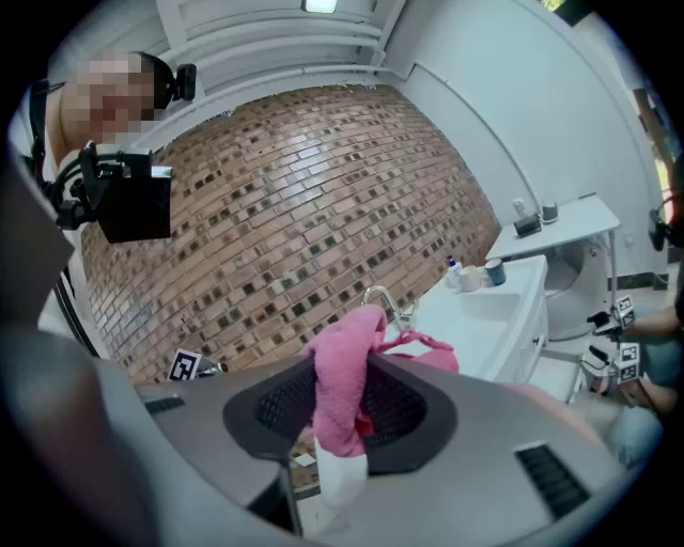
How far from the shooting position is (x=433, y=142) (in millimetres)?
1002

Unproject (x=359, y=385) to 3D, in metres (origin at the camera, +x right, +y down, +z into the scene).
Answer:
(0.012, 0.076, 0.093)

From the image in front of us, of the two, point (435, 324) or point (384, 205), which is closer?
point (435, 324)

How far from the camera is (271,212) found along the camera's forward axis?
0.67 metres

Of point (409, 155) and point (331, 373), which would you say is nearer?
point (331, 373)

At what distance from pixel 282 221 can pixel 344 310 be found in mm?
480

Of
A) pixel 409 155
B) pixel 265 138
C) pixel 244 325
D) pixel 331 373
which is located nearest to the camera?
pixel 331 373

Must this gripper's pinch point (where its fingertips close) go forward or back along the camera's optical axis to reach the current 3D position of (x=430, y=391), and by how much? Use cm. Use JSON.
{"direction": "back", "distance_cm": 5.4}

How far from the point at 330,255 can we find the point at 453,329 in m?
0.64

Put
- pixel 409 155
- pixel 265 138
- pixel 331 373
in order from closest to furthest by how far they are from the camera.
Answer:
pixel 331 373 → pixel 265 138 → pixel 409 155

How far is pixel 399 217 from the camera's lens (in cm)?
81.8

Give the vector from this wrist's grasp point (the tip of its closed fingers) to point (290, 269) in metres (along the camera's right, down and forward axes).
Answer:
(-0.210, -0.056, 0.558)

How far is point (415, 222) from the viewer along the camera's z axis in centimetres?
84.0

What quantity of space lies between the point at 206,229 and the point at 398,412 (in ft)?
2.85

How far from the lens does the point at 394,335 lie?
26.74 inches

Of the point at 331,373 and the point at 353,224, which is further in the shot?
the point at 353,224

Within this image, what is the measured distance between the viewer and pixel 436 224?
34.64 inches

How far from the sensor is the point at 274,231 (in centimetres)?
66.6

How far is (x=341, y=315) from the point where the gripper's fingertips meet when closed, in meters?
0.60

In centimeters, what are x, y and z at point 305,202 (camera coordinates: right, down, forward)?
(-16.9, -31.7, 71.0)

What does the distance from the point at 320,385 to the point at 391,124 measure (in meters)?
1.47

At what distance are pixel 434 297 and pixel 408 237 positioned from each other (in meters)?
0.34

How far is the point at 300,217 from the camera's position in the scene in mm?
698

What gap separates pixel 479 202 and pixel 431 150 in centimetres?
58.4

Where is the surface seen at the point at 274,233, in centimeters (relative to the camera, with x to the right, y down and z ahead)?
(-29.3, -16.2, 66.5)

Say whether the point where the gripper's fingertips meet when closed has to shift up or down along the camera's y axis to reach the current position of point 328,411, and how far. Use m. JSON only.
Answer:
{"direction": "down", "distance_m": 0.040}

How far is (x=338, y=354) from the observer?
9.7cm
